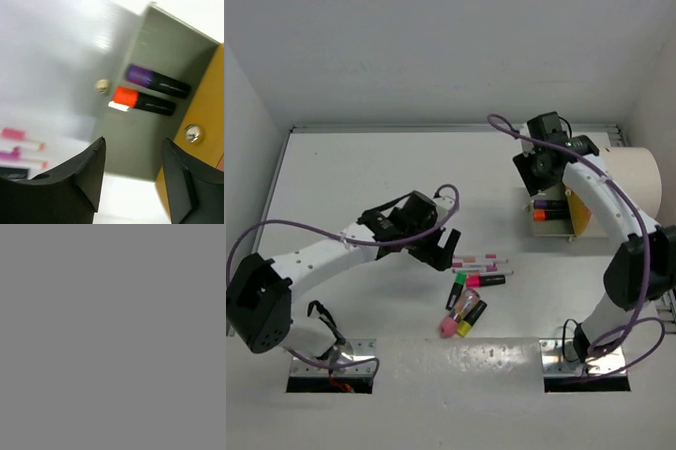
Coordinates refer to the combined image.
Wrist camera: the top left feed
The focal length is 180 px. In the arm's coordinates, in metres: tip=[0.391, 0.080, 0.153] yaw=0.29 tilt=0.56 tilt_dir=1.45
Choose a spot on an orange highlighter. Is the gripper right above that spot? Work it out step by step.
Orange highlighter: at (143, 101)
Going straight down, the gripper lands at: (109, 92)
Gap right in the image ≈ 0.049 m
Gap up in the image ≈ -0.008 m
Image right, in the arm's axes = (cos(yaw), sin(yaw)) = (cos(0.29), sin(0.29)) = (0.958, 0.286)
Image up, in the arm's axes = (-sin(yaw), cos(yaw)) = (-0.286, 0.958)
Move = gap right × image right + gap up × image up = 0.049 × (0.958, 0.286) + (-0.008) × (-0.286, 0.958) = (0.049, 0.006) m
Goal = tip + move = (0.391, 0.080) + (0.049, 0.006) = (0.440, 0.086) m
Length of the move = √(0.049² + 0.006²) = 0.049 m
Lined up (within 0.02 m)? 0.049 ≥ 0.02, so no
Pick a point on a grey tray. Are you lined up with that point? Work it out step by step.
Grey tray: at (147, 145)
Going straight down, the gripper lands at: (109, 92)
Gap right in the image ≈ 0.057 m
Gap up in the image ≈ -0.088 m
Image right, in the arm's axes = (cos(yaw), sin(yaw)) = (cos(0.29), sin(0.29)) = (0.958, 0.286)
Image up, in the arm's axes = (-sin(yaw), cos(yaw)) = (-0.286, 0.958)
Move = gap right × image right + gap up × image up = 0.057 × (0.958, 0.286) + (-0.088) × (-0.286, 0.958) = (0.080, -0.068) m
Goal = tip + move = (0.391, 0.080) + (0.080, -0.068) = (0.471, 0.012) m
Length of the move = √(0.080² + (-0.068)²) = 0.105 m
Lined up (within 0.02 m)? 0.105 ≥ 0.02, so no
